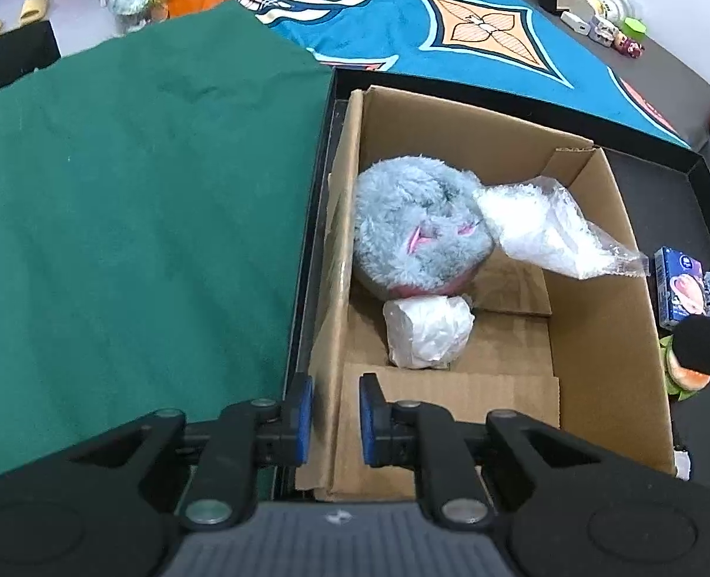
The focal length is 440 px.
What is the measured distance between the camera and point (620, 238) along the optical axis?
20.6 cm

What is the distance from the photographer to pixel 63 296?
0.802ft

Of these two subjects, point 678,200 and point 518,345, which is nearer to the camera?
point 518,345

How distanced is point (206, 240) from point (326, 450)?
0.631 feet

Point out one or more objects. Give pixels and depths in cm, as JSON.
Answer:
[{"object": "cardboard box", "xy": [602, 310], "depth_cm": 21.7}]

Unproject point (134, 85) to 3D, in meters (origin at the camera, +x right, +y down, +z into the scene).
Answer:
(-0.207, -0.191, 0.344)

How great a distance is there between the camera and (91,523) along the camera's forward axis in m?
0.050

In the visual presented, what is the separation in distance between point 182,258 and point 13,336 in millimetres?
133

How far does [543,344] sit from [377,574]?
25.0cm

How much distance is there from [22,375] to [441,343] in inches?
10.10

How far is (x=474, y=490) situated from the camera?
0.065m

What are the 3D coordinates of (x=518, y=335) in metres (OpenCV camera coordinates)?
(0.105, 0.030, 0.268)

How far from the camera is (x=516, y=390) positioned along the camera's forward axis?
0.241m

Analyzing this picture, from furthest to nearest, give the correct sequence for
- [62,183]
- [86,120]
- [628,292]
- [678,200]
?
[678,200] → [86,120] → [62,183] → [628,292]

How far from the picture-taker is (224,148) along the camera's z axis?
0.320 metres

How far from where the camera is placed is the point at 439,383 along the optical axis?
238mm

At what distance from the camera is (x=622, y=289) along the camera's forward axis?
20.1 cm

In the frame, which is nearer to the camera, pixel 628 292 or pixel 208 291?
pixel 628 292
